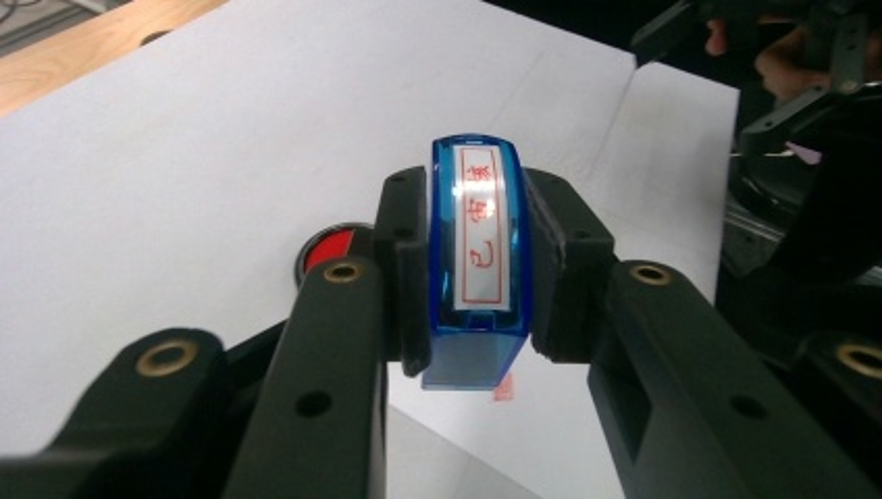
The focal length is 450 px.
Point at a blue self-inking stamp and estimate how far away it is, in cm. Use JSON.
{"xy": [479, 231], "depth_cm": 10.0}
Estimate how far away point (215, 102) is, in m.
0.358
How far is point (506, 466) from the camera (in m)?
0.221
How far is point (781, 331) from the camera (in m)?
0.310
